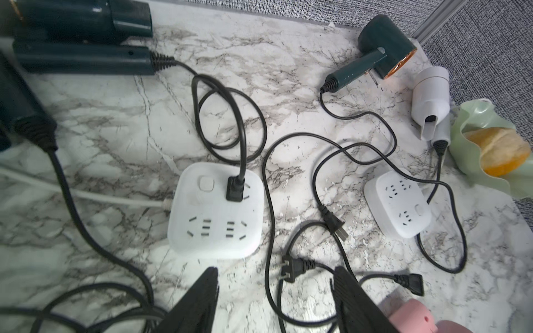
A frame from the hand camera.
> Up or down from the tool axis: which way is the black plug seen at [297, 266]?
Down.
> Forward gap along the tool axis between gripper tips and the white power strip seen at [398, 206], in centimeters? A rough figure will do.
17 cm.
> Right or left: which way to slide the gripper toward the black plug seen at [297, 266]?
Right.
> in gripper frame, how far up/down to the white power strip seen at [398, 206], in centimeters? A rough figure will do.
Down 9 cm.
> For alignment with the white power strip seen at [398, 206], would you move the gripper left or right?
Right.
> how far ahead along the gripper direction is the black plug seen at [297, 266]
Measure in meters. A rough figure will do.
0.08 m.
